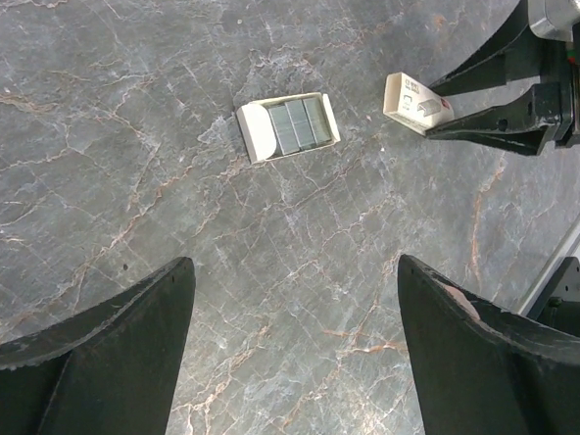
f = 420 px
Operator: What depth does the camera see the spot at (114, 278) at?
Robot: 18.6 cm
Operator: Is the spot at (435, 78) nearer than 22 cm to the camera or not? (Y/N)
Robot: N
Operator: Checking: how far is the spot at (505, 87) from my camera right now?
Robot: 41.6 cm
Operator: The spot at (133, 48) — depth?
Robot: 20.2 cm
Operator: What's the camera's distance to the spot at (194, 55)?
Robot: 22.0 cm
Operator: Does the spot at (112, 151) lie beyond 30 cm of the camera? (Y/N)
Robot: N
